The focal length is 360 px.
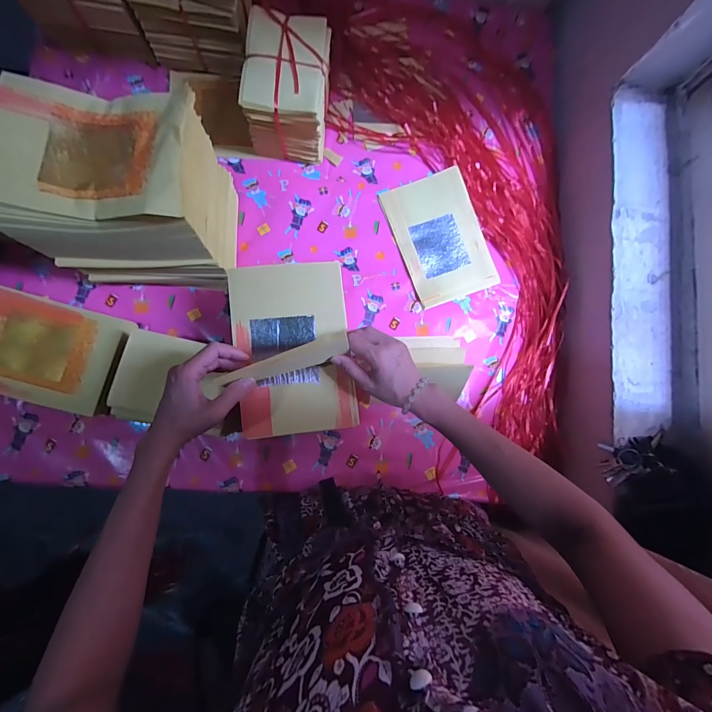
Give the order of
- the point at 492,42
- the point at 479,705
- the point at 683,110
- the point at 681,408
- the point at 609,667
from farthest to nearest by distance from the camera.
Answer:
the point at 492,42 → the point at 683,110 → the point at 681,408 → the point at 609,667 → the point at 479,705

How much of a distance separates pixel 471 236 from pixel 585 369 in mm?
310

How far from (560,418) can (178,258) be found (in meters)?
0.68

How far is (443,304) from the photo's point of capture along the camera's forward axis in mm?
666

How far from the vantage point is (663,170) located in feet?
1.87

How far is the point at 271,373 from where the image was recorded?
0.42 metres

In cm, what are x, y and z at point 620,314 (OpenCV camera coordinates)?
(40.5, -6.4, 54.6)

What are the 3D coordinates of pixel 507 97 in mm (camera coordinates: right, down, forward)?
(303, -516, 709)

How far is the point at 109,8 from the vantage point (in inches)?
21.94

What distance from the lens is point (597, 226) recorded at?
595 millimetres

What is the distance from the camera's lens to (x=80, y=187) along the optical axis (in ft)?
1.38

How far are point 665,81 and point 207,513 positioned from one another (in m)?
1.68

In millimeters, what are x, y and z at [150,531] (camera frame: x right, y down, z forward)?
(-205, 176, 356)

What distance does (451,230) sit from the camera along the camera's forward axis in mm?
676

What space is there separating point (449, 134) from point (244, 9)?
402 mm

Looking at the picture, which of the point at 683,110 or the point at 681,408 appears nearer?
the point at 681,408

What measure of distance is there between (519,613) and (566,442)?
17.55 inches

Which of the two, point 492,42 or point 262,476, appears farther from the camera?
point 492,42

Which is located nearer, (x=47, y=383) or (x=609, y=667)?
(x=609, y=667)

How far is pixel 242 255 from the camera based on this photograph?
2.124 ft

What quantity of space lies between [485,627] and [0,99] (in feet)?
2.26

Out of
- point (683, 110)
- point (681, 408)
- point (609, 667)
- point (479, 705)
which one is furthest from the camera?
point (683, 110)

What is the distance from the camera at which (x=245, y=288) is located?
49.1 cm
